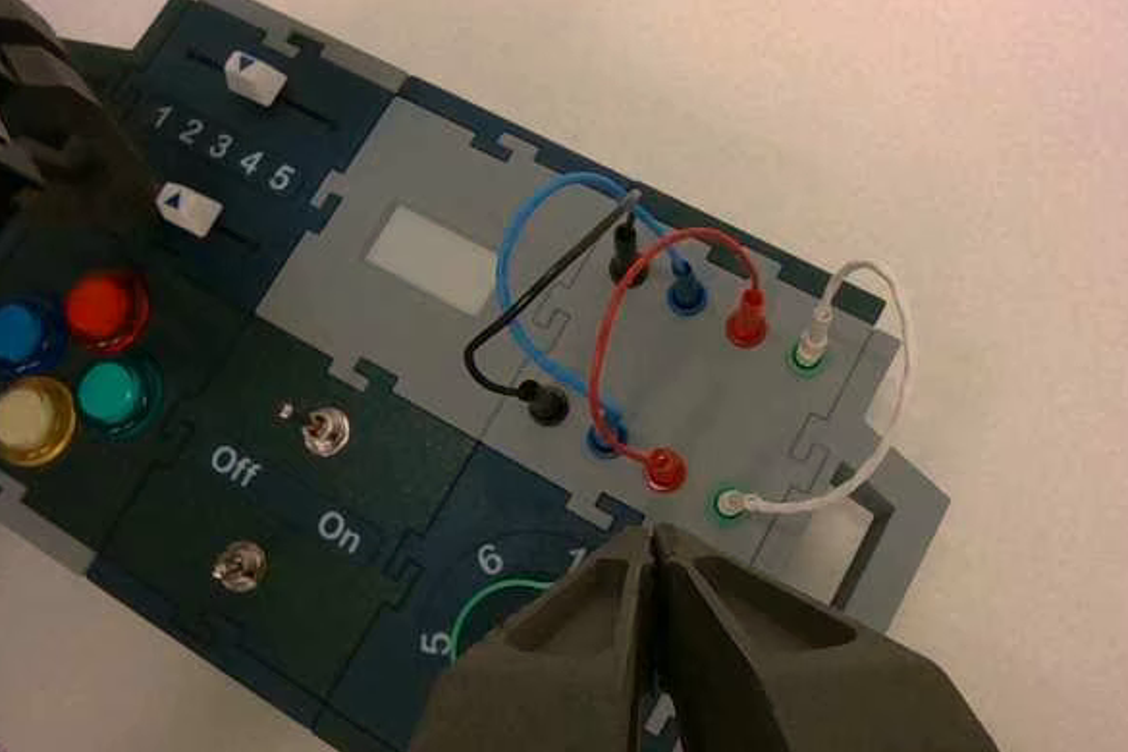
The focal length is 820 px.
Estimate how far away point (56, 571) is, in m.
0.374
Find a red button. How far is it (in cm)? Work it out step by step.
Location: (108, 307)
Endpoints: (107, 272), (107, 353)
Size in pixels = 353 − 272 = 81 px
Real size ≈ 2.9 cm
Distance from the camera = focal length × real size ÷ size in pixels = 820 × 2.9 ÷ 81 = 29.4 cm
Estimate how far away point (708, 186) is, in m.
0.383
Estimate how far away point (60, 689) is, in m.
0.362
